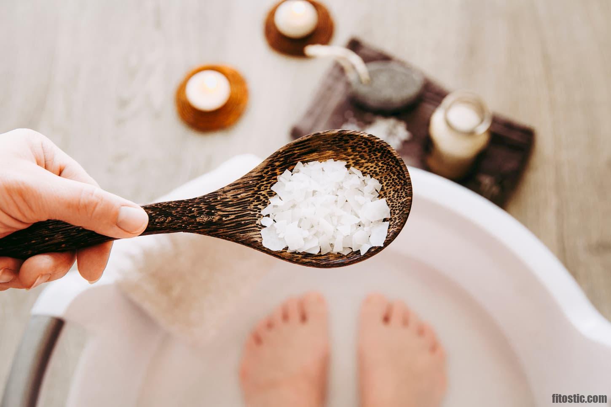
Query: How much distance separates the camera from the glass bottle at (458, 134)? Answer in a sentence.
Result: The camera is 634 millimetres from the glass bottle at (458, 134).
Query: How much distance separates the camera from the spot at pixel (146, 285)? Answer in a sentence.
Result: The camera is 602 millimetres from the spot at pixel (146, 285).
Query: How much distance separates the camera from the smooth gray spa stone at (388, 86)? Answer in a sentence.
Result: The camera is 711 millimetres from the smooth gray spa stone at (388, 86).
